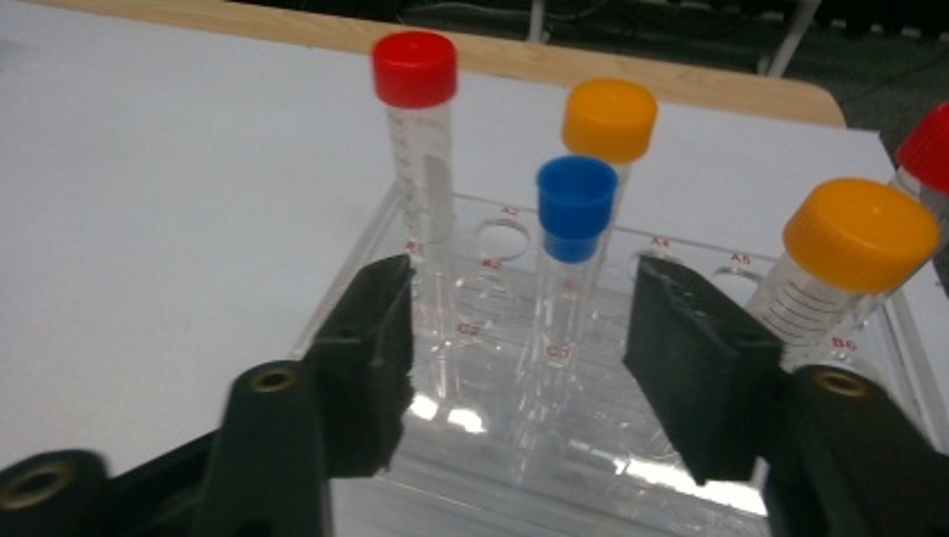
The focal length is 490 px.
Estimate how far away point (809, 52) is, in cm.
162.4
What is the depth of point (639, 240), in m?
0.245
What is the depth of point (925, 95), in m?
1.456
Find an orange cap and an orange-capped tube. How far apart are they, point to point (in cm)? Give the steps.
Orange cap: at (612, 106), depth ≈ 10.8 cm
Orange-capped tube: at (860, 233), depth ≈ 8.3 cm
Difference across the image ≈ 4.7 cm
Depth difference = 10.8 − 8.3 = 2.5 cm
Distance = √(difference across the image² + depth difference²) = √(4.7² + 2.5²) = 5.3 cm
